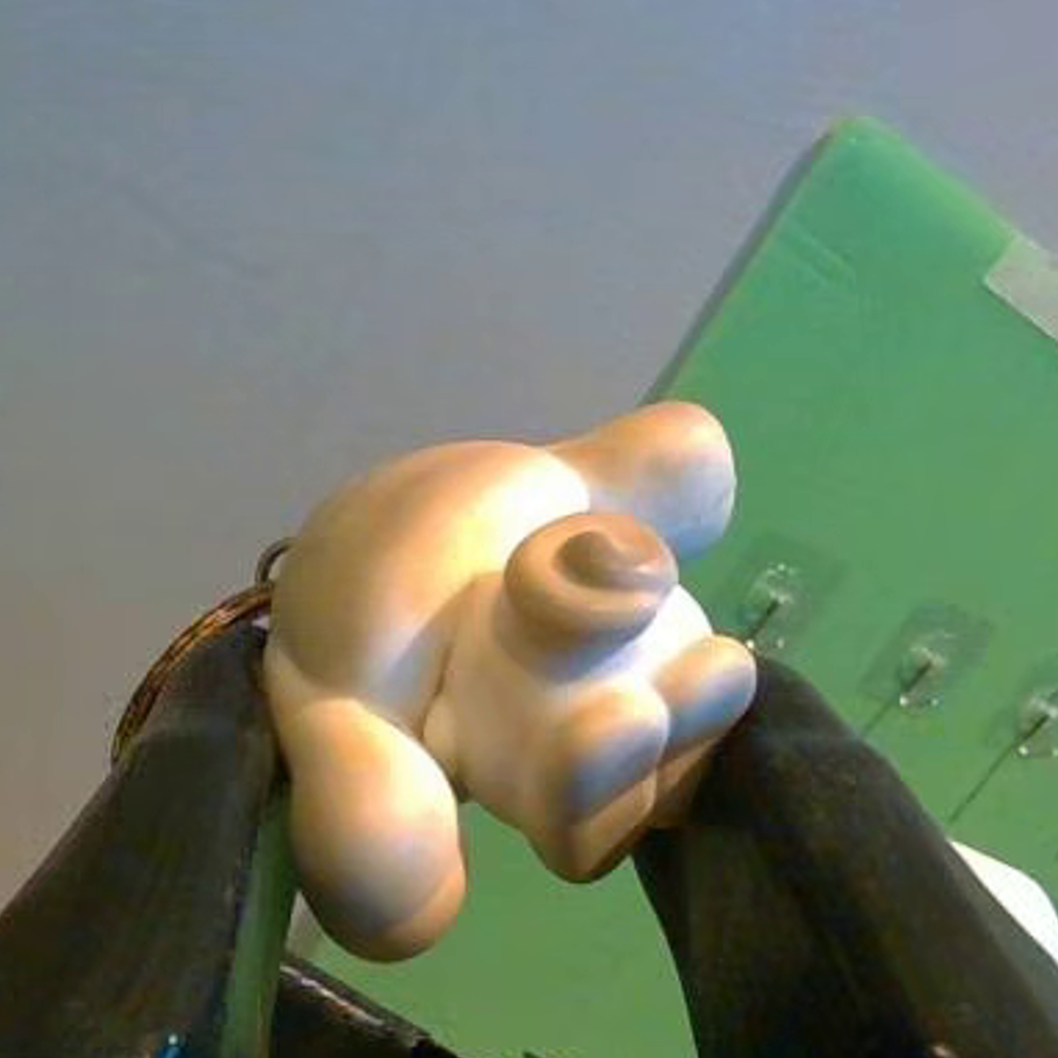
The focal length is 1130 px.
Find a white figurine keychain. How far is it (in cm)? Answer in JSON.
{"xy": [491, 643], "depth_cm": 8.2}
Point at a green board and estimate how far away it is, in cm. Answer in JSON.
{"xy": [981, 494], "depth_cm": 44.8}
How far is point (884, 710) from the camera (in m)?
0.496
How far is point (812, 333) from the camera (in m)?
0.408
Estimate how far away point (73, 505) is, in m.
0.407
